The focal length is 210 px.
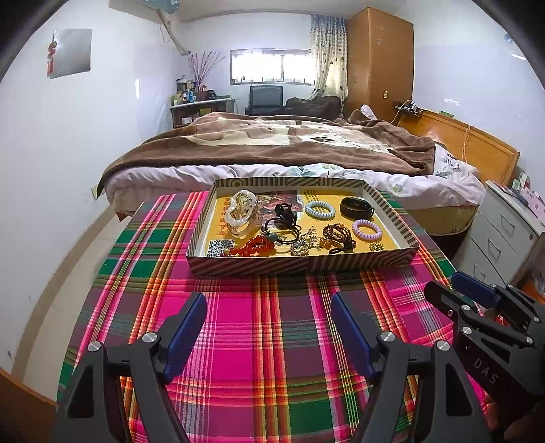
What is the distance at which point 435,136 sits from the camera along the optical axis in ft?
3.984

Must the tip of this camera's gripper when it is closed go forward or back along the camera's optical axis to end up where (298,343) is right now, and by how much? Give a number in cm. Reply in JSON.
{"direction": "forward", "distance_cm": 6.1}

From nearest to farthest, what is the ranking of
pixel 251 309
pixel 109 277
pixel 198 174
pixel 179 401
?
1. pixel 179 401
2. pixel 251 309
3. pixel 109 277
4. pixel 198 174

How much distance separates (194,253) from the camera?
0.265m

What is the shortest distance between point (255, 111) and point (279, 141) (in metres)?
1.826

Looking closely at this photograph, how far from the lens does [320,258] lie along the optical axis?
0.798 feet

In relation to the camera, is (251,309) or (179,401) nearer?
(179,401)

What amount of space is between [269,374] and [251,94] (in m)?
2.875

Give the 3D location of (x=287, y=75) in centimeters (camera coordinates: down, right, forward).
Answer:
(-221.0, 23.8, 219.6)

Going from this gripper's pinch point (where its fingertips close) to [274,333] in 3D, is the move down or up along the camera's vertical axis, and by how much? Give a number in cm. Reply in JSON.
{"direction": "down", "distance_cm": 6.3}

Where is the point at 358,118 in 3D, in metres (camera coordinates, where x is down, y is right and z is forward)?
(-1.177, 0.873, 1.684)

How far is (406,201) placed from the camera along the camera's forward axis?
679mm

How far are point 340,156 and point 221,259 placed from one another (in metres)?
0.828

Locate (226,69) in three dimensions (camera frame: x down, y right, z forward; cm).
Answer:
(-224.5, -58.0, 205.9)

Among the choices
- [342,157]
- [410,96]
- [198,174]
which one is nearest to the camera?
[198,174]

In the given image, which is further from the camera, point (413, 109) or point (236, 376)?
point (413, 109)

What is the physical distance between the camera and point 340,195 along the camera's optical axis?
429 mm

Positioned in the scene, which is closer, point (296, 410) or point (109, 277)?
point (296, 410)

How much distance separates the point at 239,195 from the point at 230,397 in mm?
292

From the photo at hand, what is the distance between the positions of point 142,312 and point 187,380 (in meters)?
0.103

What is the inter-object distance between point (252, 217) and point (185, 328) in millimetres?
244

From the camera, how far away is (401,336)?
18.4 centimetres

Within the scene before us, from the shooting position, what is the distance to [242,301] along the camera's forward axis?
23.2cm

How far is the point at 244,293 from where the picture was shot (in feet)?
0.787

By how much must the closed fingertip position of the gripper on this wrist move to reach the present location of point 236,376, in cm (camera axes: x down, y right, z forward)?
(9.3, -3.1, 3.1)

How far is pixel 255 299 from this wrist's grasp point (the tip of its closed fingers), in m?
0.110

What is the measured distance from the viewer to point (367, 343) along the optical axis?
0.233 feet
